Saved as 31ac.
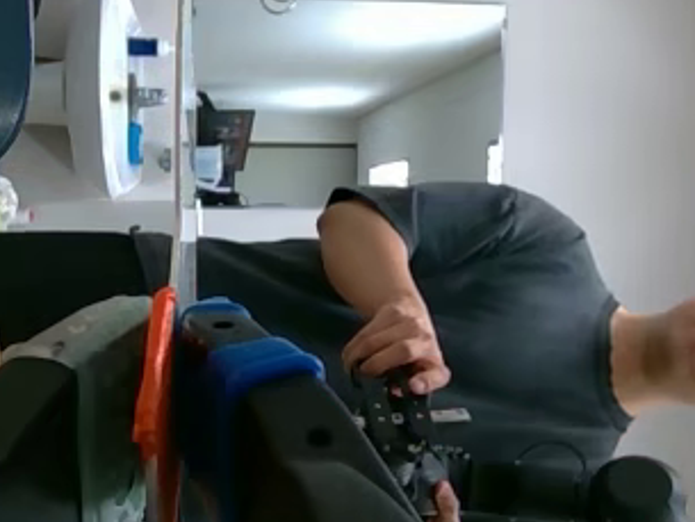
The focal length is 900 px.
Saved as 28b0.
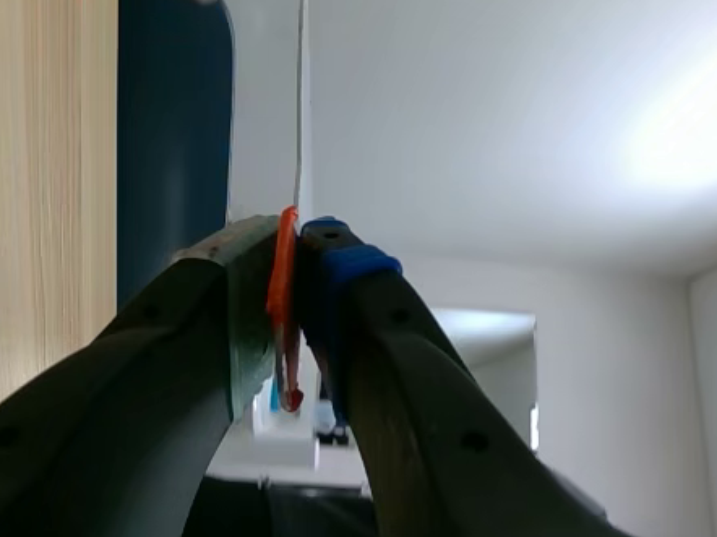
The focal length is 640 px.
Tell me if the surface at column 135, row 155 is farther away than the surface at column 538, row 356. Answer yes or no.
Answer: no
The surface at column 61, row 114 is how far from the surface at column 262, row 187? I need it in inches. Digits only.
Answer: 78.2
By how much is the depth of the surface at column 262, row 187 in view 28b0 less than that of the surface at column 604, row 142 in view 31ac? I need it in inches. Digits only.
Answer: 19.5
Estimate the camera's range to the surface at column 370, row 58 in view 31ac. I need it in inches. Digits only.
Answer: 115.6
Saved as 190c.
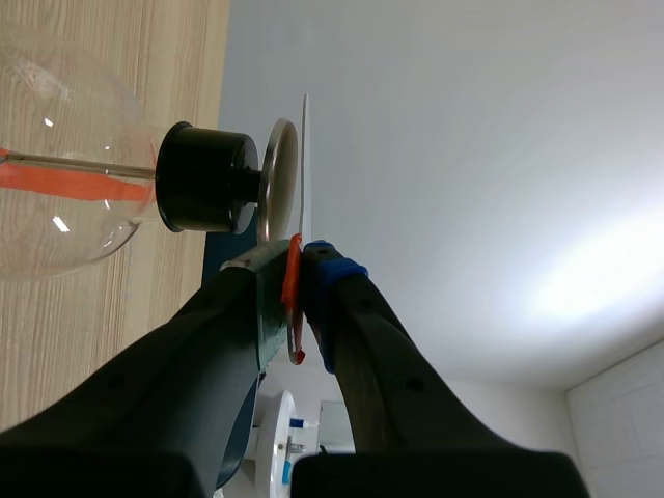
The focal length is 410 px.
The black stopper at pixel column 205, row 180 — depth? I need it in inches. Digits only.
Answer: 5.3
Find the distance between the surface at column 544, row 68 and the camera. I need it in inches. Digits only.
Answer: 38.4
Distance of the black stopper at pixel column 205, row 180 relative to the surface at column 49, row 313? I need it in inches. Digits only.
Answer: 7.6
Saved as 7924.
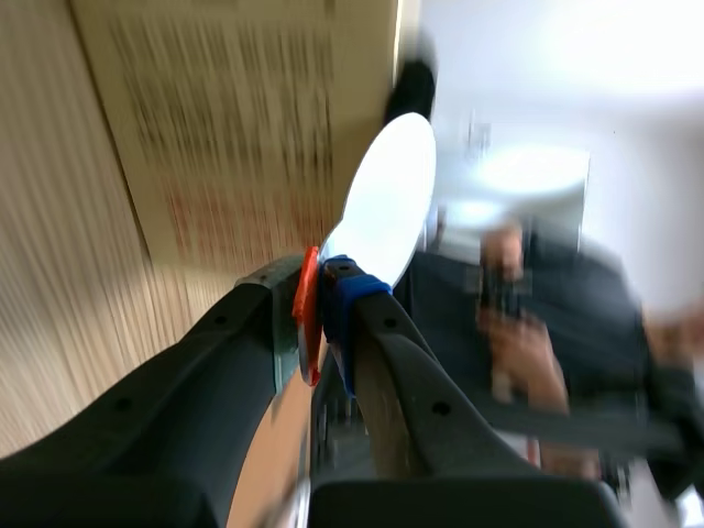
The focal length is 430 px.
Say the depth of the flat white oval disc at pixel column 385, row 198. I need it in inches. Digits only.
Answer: 6.6
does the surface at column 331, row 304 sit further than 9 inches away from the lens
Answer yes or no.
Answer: no
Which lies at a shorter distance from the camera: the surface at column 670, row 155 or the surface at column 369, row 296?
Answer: surface at column 369, row 296
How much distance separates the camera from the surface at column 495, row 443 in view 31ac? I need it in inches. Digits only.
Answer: 44.3
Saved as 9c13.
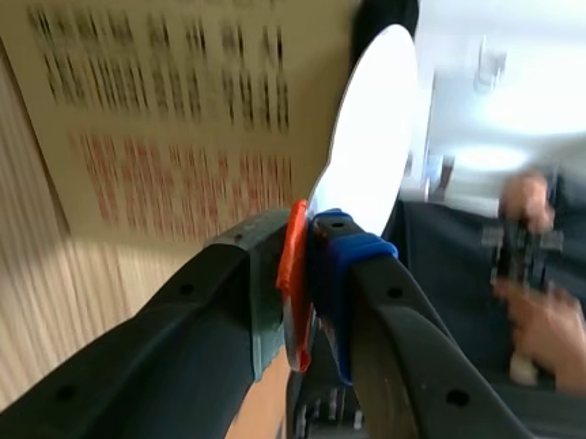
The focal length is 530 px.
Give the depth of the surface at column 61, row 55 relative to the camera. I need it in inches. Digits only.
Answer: 6.3
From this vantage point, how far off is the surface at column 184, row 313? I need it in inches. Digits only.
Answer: 3.2
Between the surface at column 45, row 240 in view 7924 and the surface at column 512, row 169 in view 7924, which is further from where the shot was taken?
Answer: surface at column 512, row 169 in view 7924
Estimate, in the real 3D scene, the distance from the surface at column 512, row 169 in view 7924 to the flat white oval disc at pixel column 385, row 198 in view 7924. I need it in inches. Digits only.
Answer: 108.1
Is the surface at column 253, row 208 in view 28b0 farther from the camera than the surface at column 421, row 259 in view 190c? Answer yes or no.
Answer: yes
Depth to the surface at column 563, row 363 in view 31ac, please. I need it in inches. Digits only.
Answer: 44.8
